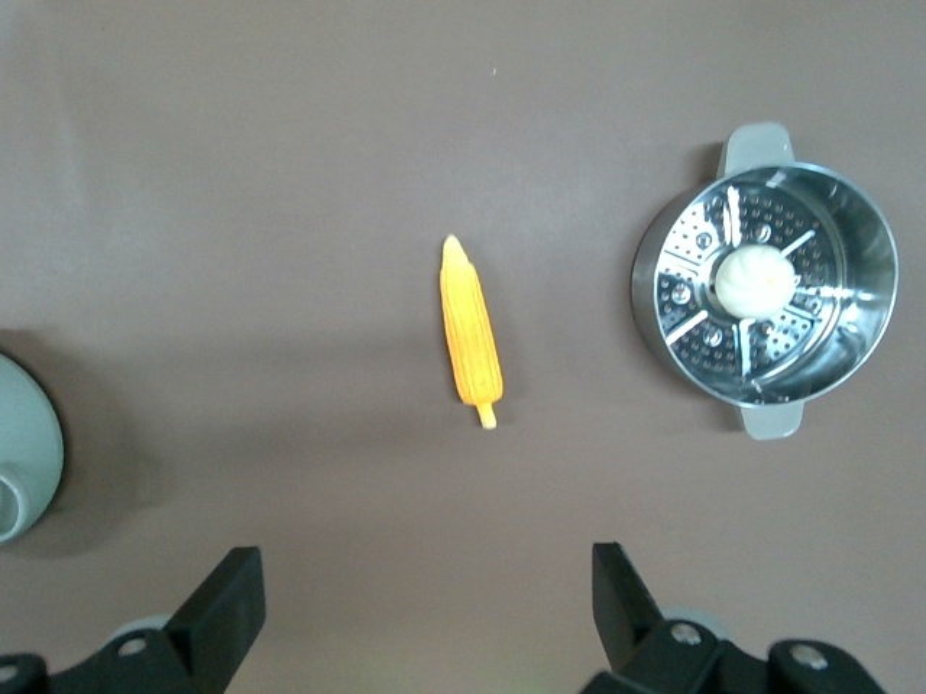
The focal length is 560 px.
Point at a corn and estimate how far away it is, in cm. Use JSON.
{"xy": [470, 343], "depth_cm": 58.3}
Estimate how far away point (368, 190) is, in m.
0.599
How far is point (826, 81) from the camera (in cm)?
58.0
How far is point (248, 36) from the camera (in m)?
0.576
